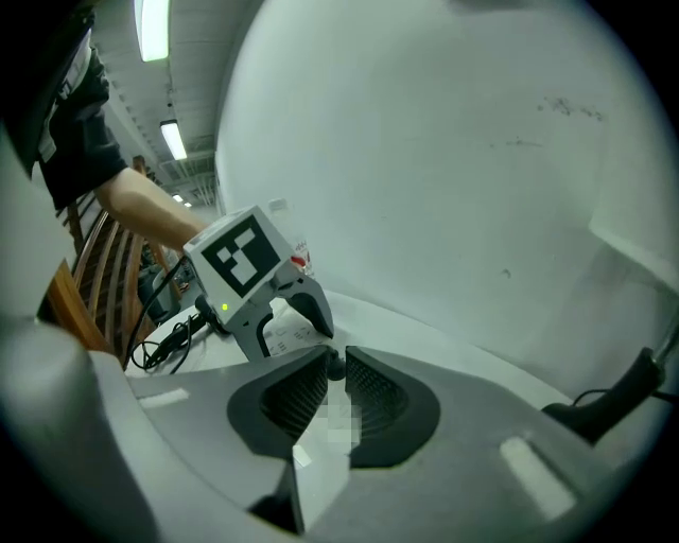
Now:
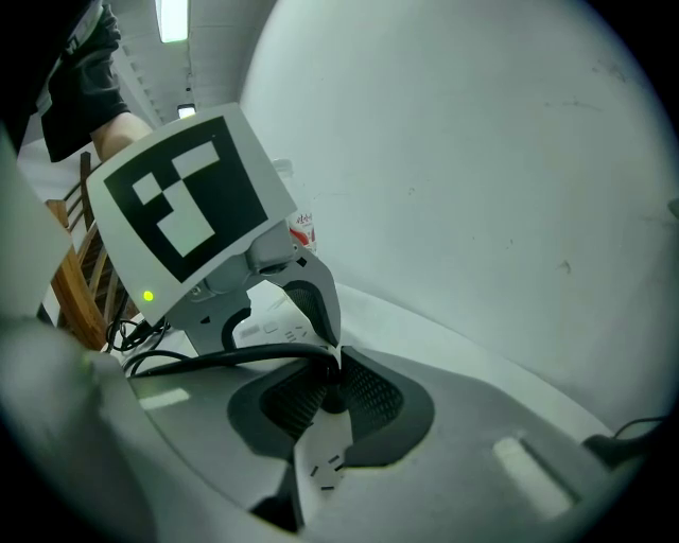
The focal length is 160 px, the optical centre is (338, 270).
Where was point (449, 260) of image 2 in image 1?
[413, 270]
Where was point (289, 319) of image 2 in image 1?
[294, 323]
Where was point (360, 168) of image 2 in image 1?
[341, 197]
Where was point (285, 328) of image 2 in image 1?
[293, 330]
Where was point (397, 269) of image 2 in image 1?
[376, 278]
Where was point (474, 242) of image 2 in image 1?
[430, 257]
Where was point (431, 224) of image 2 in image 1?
[398, 244]
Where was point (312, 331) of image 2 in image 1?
[314, 330]
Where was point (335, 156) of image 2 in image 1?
[320, 184]
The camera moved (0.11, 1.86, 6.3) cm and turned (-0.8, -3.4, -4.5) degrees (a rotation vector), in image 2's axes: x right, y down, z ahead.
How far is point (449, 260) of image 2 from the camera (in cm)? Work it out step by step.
Match in image 1: (413, 270)
Lens distortion: too large to triangulate
Depth ≈ 16.5 cm
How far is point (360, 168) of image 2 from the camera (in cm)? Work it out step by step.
Match in image 1: (341, 197)
Lens distortion: too large to triangulate
Depth ≈ 22.8 cm
